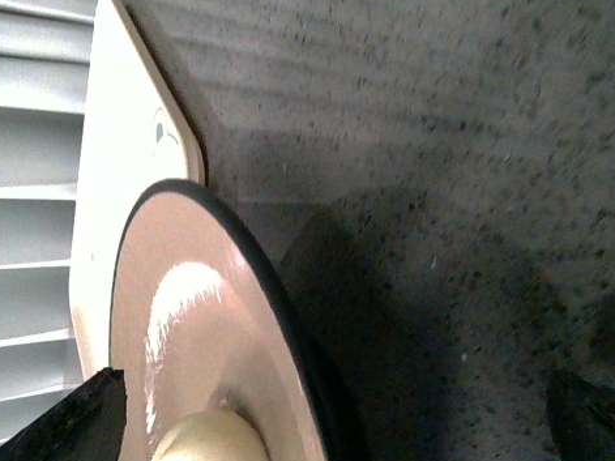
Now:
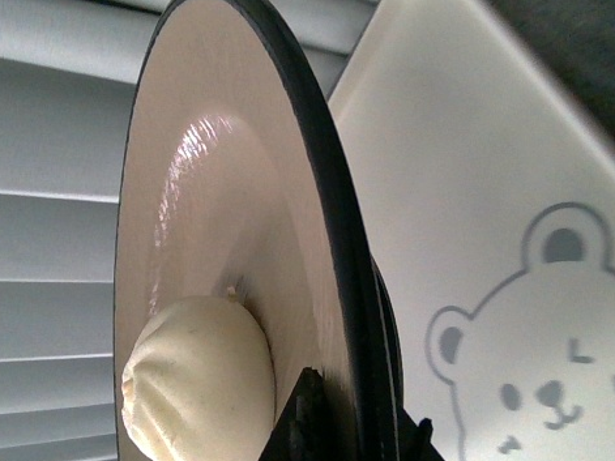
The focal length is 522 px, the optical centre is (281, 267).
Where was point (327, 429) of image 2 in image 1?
on the gripper
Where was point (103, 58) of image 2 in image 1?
out of view
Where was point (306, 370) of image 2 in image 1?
on the gripper
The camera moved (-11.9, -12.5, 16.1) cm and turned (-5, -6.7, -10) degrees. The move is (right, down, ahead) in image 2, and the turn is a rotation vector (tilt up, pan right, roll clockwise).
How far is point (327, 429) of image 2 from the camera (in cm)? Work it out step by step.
In image 1: it moves with the camera, so can't triangulate
Depth by eye ≈ 7.9 cm
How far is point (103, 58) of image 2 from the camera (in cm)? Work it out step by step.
In image 1: out of view, so can't triangulate
Depth by eye ≈ 30.1 cm
